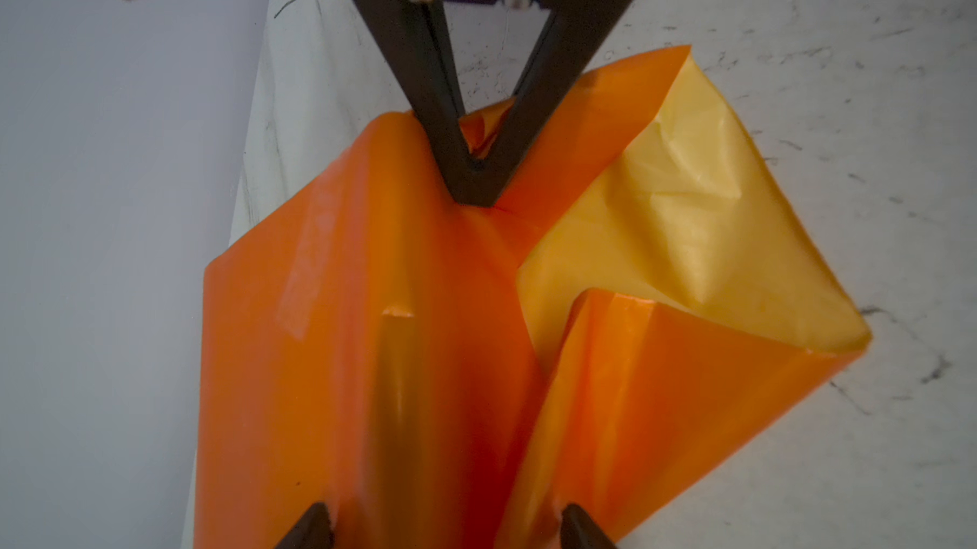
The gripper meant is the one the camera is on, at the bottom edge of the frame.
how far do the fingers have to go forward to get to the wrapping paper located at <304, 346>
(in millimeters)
approx. 38 millimeters
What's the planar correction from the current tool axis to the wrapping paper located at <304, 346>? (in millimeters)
46 millimeters to the left, 29 millimeters up
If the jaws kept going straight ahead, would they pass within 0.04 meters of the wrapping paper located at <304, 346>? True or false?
false
